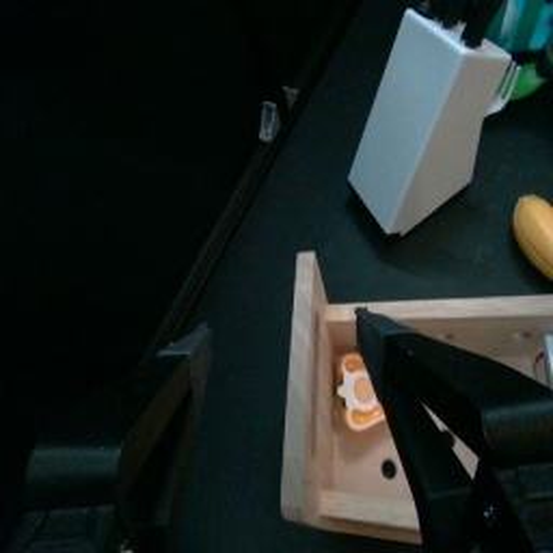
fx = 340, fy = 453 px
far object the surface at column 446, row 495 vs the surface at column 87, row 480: the surface at column 446, row 495
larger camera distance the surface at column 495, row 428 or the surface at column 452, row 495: the surface at column 452, row 495
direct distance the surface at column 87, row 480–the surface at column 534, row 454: 9.4 centimetres
